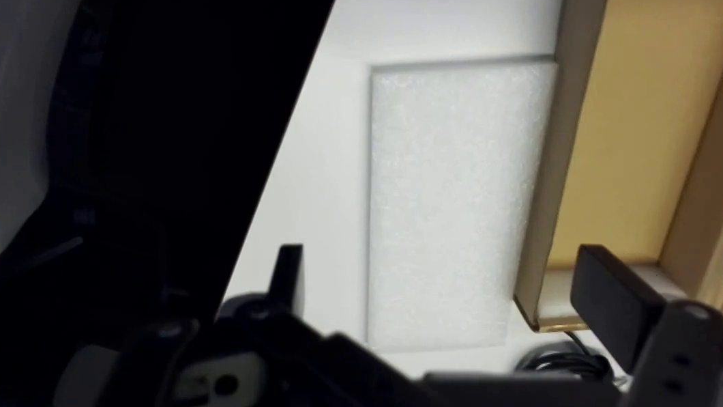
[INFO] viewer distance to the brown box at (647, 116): 35.0 centimetres
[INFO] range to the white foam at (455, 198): 35.8 centimetres
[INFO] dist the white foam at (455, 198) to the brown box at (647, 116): 14.0 centimetres
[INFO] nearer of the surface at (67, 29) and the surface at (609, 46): The surface at (609, 46)
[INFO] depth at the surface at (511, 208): 36.6 centimetres
